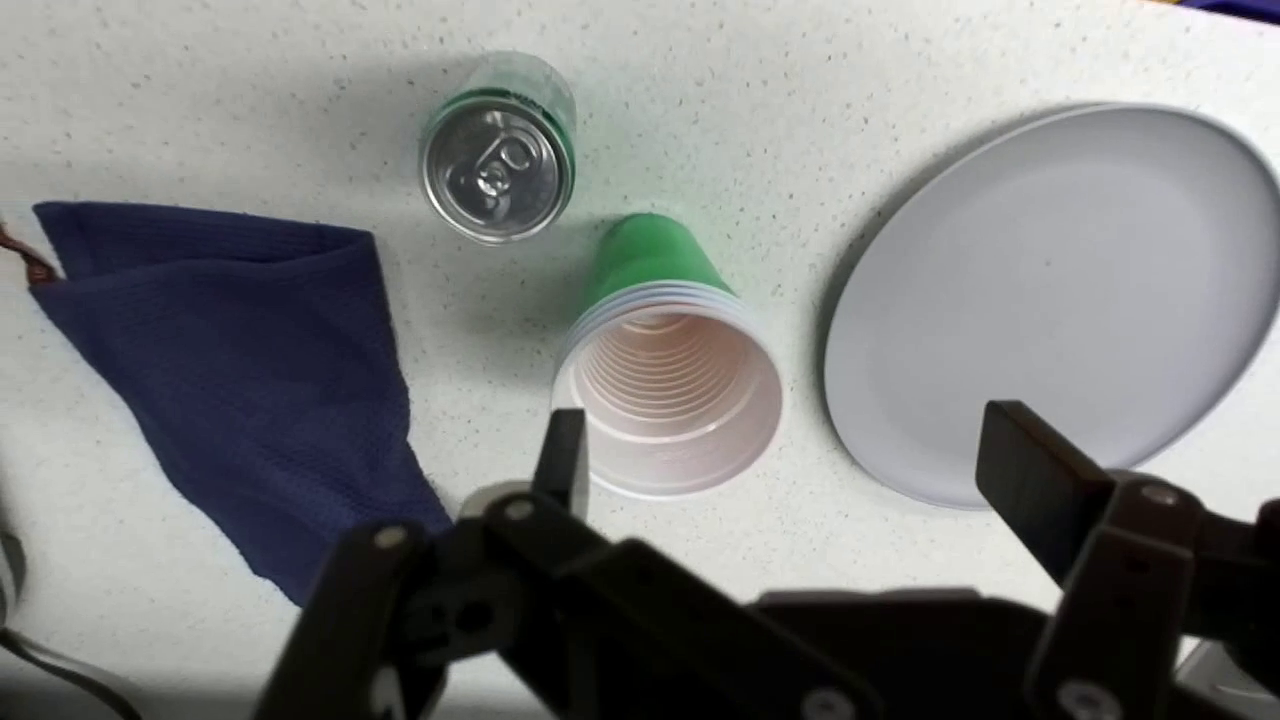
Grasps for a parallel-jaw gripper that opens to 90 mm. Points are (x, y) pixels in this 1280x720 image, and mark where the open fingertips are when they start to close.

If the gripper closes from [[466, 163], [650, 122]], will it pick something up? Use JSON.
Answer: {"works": false, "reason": "finger_hits_object"}

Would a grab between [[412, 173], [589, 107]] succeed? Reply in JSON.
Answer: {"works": true}

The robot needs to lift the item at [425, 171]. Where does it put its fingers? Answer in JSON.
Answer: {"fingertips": [[409, 103], [596, 192]]}

